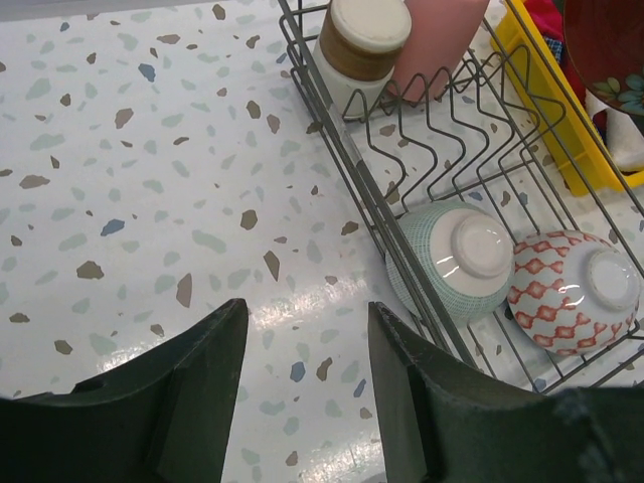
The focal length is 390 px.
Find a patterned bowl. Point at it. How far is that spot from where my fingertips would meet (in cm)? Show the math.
Where the fingertips would meet: pixel (306, 309), depth ≈ 14.8 cm
Patterned bowl: pixel (574, 299), depth ≈ 31.1 cm
Forward = object depth - fingertip depth = 31.1 - 14.8 = 16.3 cm
Right of the fingertips ≈ 20.5 cm
Down from the fingertips ≈ 1.9 cm
Total distance = sqrt(forward^2 + right^2 + down^2) = sqrt(16.3^2 + 20.5^2 + 1.9^2) = 26.3 cm
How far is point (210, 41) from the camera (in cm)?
38.9
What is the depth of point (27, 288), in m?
0.292
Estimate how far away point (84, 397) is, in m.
0.062
